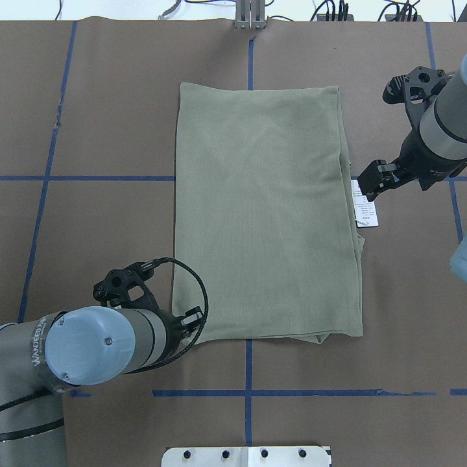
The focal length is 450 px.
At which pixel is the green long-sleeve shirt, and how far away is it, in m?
(268, 246), 0.850 m
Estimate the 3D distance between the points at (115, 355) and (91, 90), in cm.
71.0
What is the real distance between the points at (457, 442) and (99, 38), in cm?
107.0
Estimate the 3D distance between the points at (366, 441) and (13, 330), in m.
0.552
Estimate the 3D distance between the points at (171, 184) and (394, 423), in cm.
58.6
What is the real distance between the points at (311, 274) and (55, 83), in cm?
68.3
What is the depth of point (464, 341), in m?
0.791
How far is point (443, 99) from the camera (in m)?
0.484
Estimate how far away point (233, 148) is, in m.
0.925
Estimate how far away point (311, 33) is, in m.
1.030
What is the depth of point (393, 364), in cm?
78.3
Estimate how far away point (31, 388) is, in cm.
47.4
